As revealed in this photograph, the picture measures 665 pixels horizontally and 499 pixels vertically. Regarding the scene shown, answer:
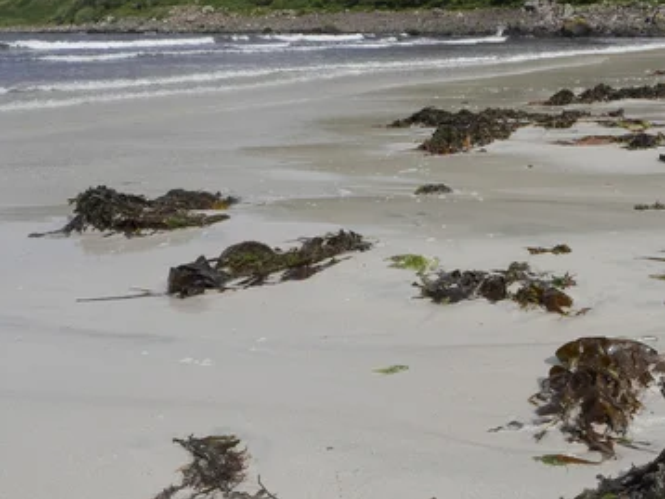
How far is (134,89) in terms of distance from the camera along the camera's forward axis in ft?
61.6

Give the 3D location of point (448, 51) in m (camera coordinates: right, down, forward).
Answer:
(5.60, -9.59, 34.70)

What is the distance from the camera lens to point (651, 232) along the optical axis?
17.7 ft

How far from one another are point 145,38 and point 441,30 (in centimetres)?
2655

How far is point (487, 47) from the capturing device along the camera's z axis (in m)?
36.8

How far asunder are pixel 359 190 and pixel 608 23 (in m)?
42.1

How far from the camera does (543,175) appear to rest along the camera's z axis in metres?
7.84

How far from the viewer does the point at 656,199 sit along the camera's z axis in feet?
21.2

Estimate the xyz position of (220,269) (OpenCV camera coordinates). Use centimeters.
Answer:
(-75, 14, 506)

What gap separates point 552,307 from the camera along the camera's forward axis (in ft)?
13.4

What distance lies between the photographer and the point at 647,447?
108 inches

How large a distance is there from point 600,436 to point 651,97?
12788 mm

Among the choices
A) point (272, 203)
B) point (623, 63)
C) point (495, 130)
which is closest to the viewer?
point (272, 203)

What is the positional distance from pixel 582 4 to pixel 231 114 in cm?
4916

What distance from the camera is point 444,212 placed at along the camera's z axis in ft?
21.0

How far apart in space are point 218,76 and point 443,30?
119 feet

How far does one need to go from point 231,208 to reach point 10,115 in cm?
921

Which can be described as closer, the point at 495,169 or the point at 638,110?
the point at 495,169

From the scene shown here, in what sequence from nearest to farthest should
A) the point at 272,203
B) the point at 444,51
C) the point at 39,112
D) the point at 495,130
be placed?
the point at 272,203 → the point at 495,130 → the point at 39,112 → the point at 444,51

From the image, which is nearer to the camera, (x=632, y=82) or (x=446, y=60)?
(x=632, y=82)

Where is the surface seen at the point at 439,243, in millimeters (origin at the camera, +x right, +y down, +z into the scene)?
(806, -43, 5447)

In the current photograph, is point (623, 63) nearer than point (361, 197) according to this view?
No

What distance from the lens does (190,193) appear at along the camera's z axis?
709cm
